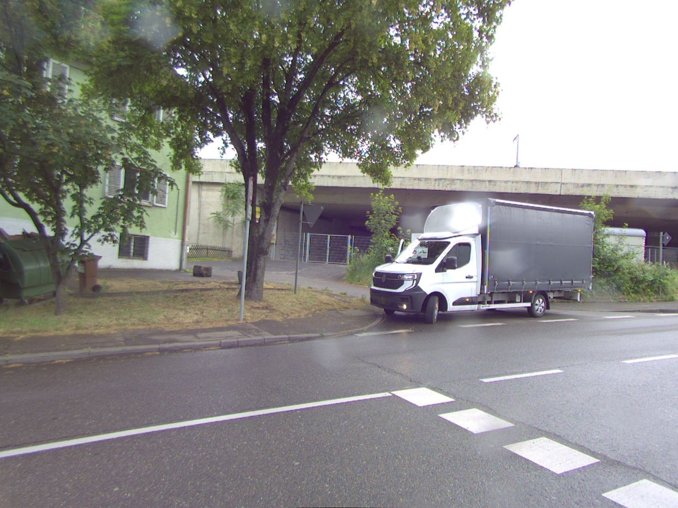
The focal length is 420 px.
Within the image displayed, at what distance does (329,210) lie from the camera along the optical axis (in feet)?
133

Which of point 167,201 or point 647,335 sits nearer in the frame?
point 647,335

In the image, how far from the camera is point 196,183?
3274 cm

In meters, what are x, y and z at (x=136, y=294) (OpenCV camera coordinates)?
(-5.16, 1.00, 10.62)

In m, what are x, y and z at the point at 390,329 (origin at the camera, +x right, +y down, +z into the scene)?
(1.12, 1.59, 9.17)

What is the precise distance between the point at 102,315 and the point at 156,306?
118 cm

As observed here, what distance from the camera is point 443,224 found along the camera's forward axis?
38.3 ft

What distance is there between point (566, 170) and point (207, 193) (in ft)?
85.8

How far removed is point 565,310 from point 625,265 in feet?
25.1

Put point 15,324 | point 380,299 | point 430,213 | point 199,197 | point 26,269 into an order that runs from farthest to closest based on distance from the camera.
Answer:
1. point 199,197
2. point 430,213
3. point 380,299
4. point 26,269
5. point 15,324

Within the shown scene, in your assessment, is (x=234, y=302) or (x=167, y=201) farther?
(x=167, y=201)

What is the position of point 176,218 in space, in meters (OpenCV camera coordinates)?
(-7.02, -1.47, 17.99)

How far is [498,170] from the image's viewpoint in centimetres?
2926

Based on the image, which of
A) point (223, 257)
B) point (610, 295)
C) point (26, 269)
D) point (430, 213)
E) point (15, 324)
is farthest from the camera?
point (223, 257)

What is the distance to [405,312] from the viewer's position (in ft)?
37.9

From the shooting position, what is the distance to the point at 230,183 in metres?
31.6

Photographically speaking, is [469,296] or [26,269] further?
[469,296]

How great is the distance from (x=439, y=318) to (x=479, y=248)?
2174 mm

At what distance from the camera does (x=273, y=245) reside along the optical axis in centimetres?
3581

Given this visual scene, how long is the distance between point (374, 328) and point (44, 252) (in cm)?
715

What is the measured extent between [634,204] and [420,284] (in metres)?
28.1

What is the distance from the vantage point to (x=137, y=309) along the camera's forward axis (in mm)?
9295

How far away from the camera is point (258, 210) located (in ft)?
35.6
